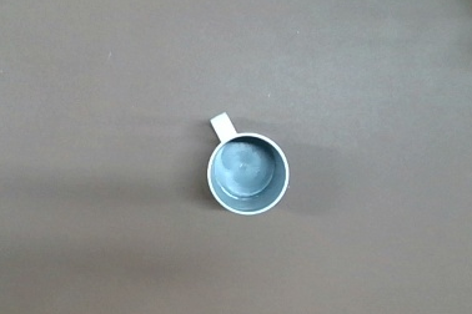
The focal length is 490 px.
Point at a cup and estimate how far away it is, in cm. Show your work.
Position in the image: (249, 170)
Edges: (244, 214), (251, 134)
Size in pixels = sqrt((251 - 244)^2 + (214 - 134)^2) = 80 px
Actual size ≈ 9.4 cm
Depth = focal length * actual size / size in pixels = 490 * 9.4 / 80 = 57.6 cm
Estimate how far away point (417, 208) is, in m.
0.58
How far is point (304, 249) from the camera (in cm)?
60.4
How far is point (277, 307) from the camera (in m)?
0.62
